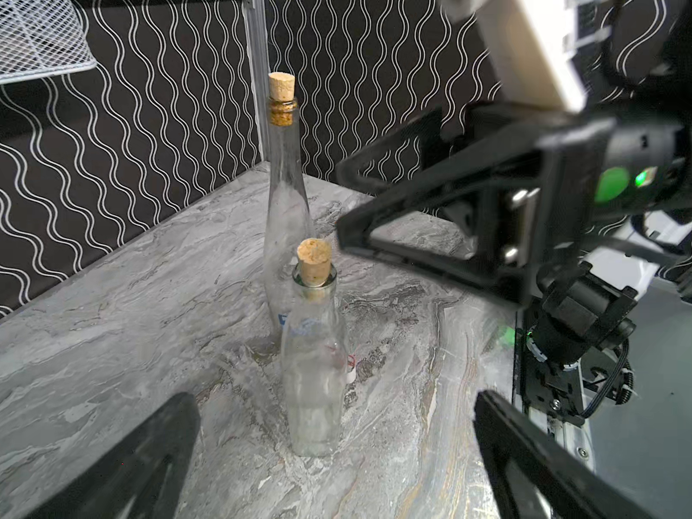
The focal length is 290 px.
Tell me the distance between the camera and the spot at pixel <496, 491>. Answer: The camera is 8.9 cm from the spot at pixel <496, 491>.
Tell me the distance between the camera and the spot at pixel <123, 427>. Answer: The camera is 35.3 cm from the spot at pixel <123, 427>.
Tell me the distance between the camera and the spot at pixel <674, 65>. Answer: The camera is 12.7 cm from the spot at pixel <674, 65>.
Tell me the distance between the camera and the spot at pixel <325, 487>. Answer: The camera is 33.0 cm from the spot at pixel <325, 487>.
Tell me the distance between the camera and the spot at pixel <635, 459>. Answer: The camera is 37.5 cm from the spot at pixel <635, 459>.
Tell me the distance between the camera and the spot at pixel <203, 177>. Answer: The camera is 73.3 cm from the spot at pixel <203, 177>.
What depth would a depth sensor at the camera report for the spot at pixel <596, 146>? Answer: The spot at pixel <596, 146> sits about 10.0 cm away.
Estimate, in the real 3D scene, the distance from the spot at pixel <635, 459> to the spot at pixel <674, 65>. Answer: Approximately 44.7 cm.
